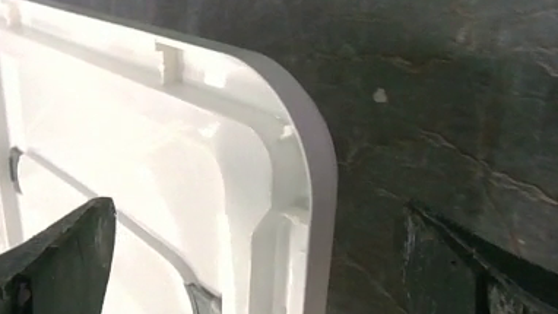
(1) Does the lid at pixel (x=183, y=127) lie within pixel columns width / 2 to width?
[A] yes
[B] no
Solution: B
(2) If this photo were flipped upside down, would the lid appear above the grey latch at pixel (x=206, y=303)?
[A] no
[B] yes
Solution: A
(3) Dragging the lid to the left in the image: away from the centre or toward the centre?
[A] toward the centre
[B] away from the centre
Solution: B
